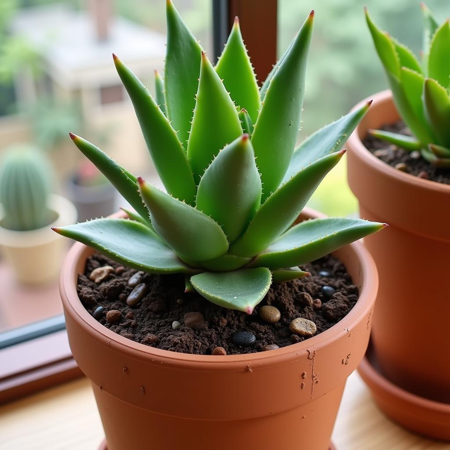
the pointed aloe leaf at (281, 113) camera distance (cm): 45
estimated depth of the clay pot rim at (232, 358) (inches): 17
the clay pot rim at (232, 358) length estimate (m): 0.15
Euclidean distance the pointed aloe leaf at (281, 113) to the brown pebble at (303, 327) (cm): 11
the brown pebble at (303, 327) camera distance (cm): 46
